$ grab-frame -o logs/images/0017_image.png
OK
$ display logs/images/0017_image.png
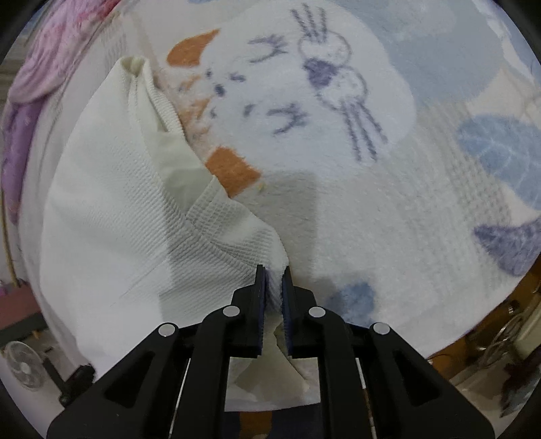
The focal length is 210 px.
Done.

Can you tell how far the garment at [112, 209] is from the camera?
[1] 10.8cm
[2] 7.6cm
1
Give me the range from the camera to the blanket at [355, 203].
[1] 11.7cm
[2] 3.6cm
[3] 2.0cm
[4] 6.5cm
1
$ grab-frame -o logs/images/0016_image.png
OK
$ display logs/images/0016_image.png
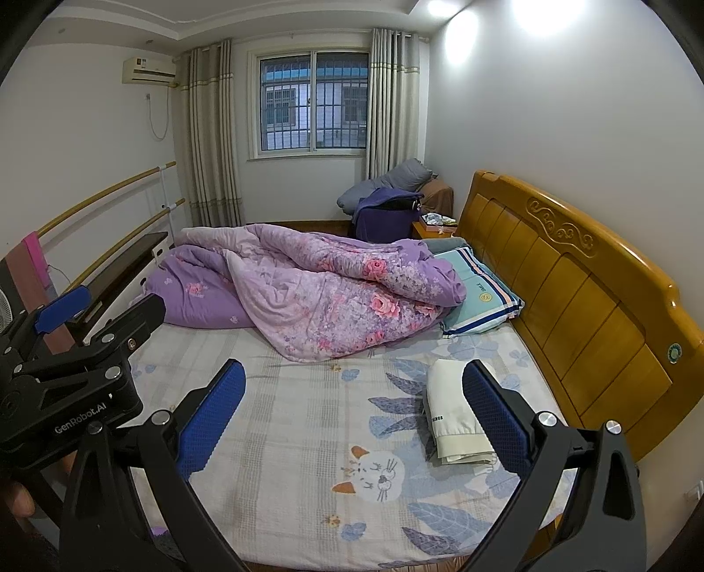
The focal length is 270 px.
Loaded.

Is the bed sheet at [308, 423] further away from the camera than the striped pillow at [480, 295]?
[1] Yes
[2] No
2
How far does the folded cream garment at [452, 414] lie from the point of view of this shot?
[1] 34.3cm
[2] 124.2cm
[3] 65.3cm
3
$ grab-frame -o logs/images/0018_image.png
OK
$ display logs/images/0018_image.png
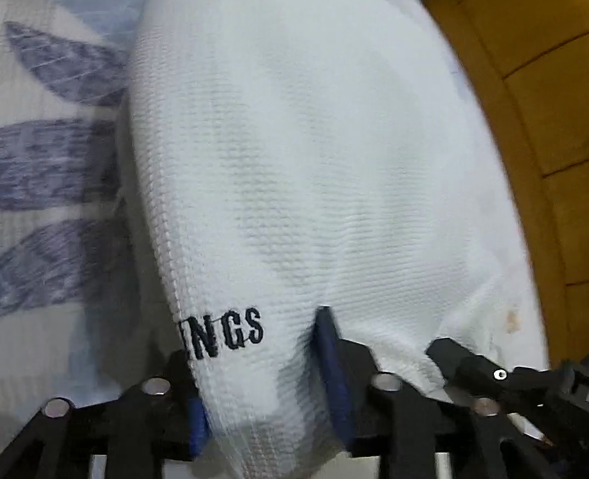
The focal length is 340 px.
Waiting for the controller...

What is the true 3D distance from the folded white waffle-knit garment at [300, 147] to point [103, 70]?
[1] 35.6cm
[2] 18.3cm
2
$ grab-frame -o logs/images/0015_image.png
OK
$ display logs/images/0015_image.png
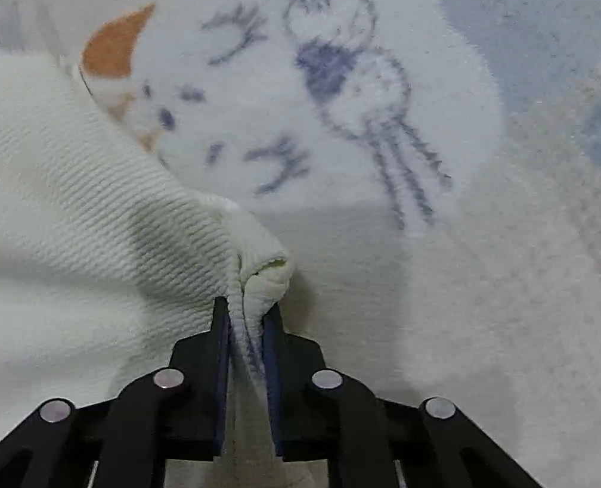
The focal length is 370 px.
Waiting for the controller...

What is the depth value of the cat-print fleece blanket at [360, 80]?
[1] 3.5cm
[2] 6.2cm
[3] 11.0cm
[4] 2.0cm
3
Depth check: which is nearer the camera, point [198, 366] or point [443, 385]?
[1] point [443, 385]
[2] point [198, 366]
2
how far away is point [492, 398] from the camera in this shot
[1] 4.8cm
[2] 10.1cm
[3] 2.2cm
2
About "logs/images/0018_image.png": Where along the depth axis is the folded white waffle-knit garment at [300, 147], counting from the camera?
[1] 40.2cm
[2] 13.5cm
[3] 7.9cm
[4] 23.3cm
2
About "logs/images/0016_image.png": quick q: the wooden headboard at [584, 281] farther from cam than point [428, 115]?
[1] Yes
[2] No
2
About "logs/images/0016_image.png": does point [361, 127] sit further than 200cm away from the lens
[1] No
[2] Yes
2
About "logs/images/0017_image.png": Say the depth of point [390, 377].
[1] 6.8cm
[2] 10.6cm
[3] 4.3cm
3
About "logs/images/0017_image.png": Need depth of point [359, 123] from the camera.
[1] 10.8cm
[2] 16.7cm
1
